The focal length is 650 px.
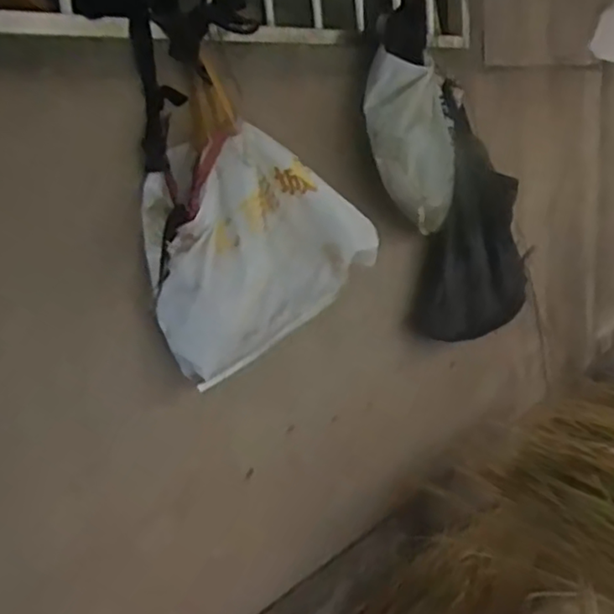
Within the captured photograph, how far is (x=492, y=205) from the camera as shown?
4.204ft

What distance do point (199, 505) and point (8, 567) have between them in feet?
1.033

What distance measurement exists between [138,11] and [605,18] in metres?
1.605

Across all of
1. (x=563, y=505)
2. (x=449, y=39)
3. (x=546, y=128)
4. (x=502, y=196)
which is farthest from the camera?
(x=546, y=128)

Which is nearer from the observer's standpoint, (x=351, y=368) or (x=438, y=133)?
(x=438, y=133)

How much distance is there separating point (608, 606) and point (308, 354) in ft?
2.024

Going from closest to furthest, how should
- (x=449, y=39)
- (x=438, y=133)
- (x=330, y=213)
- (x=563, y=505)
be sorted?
(x=563, y=505), (x=330, y=213), (x=438, y=133), (x=449, y=39)

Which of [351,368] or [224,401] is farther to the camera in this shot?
[351,368]

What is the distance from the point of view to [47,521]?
838mm

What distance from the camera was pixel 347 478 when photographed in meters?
1.339

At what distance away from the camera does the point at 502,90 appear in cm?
154.9

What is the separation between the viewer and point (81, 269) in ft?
2.690

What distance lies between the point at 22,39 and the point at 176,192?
0.245 m

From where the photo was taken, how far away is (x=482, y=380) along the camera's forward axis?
1.685 meters

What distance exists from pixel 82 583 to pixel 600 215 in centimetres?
185.2

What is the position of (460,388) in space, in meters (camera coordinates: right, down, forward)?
(0.378, 0.201, 1.605)

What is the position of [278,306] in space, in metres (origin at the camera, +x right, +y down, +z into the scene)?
(-0.041, -0.001, 0.966)

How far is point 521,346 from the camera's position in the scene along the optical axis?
5.893 feet

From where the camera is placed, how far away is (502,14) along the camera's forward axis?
1.498 m

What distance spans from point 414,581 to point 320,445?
0.449m

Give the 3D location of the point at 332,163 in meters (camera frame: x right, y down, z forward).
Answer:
(0.045, -0.254, 1.156)

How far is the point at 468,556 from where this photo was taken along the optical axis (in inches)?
60.56
